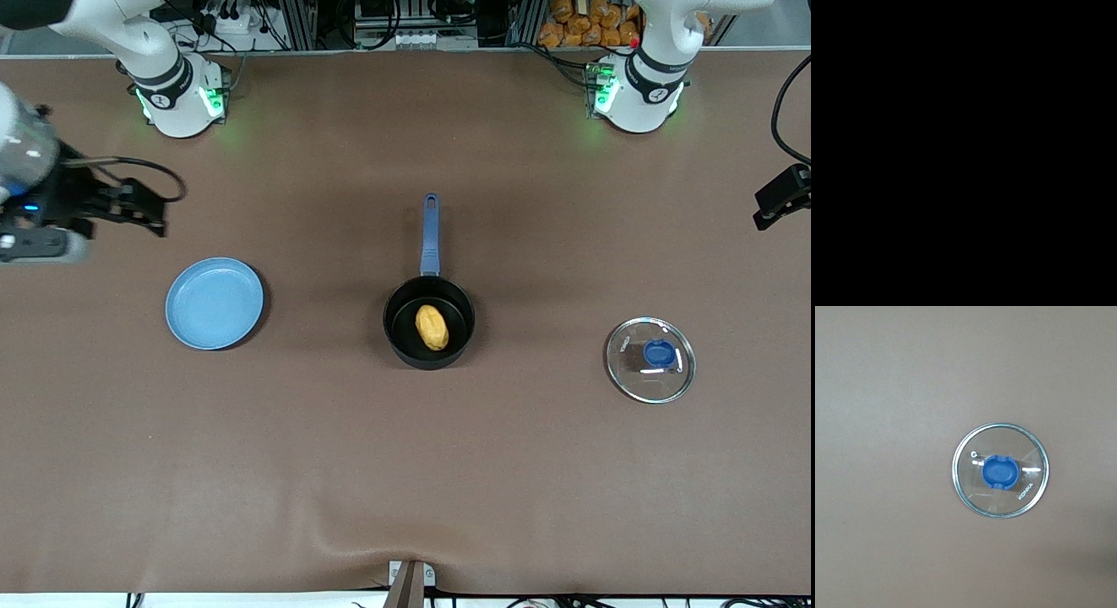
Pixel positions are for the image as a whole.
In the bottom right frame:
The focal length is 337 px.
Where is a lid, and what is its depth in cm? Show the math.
Pixel: (1000, 470)
Edges: (952, 470), (1048, 470)
Span in the image = 1048 - 952 = 96 px
Physical span ≈ 17.2 cm
Depth = focal length * physical span / span in the image = 337 * 17.2 / 96 = 60.4 cm
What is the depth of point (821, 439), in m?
0.608
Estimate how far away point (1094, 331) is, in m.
0.575
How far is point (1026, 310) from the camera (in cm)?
57.2
